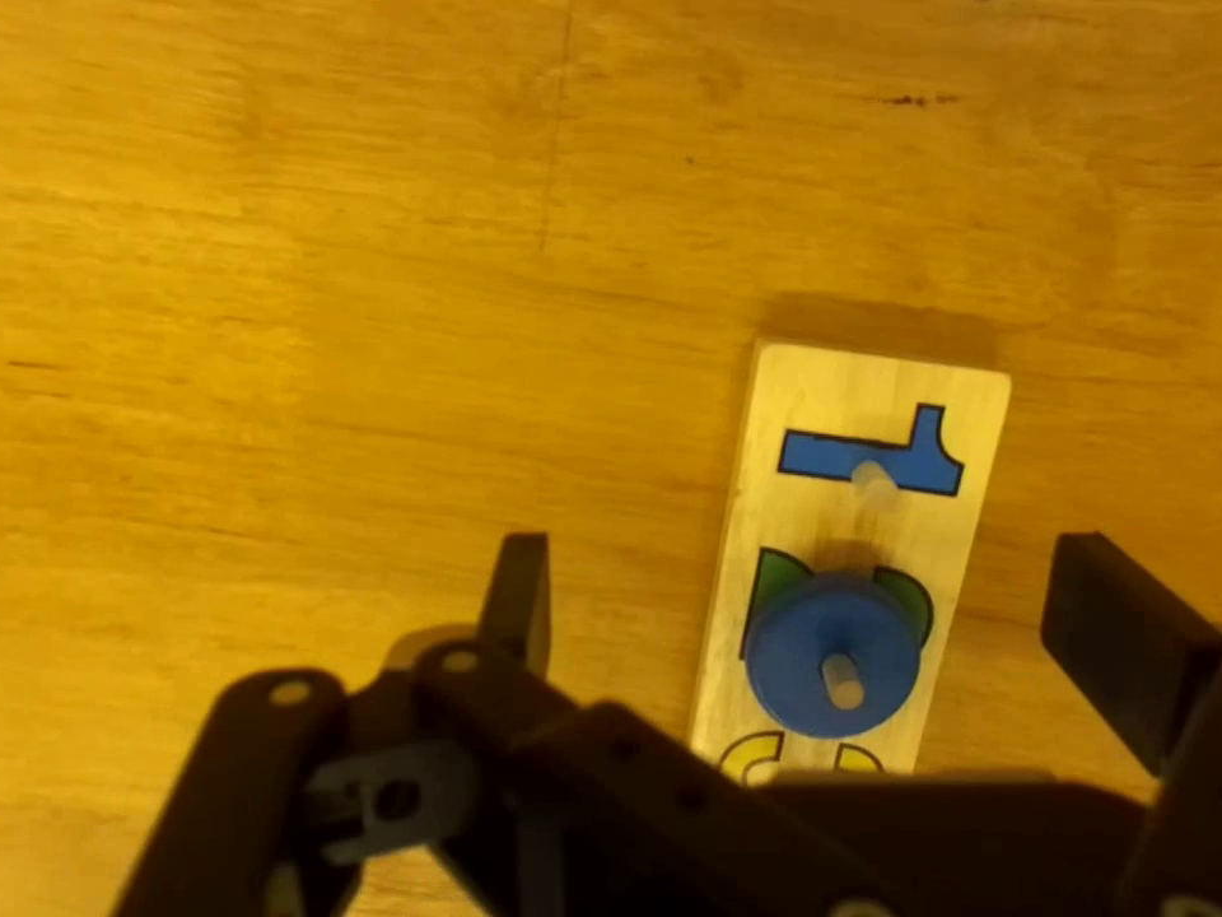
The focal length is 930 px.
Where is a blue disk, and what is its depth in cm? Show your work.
Pixel: (796, 670)
Endpoints: (769, 713), (893, 600)
Size in the image = √((893 - 769)² + (713 - 600)²) = 168 px
True size ≈ 3.9 cm
Depth = focal length · true size / size in the image = 930 · 3.9 / 168 = 21.6 cm
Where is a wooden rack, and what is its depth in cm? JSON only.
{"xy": [838, 382], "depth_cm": 20.3}
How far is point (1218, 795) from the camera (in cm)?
8.5
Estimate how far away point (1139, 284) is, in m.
0.200
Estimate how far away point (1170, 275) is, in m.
0.199
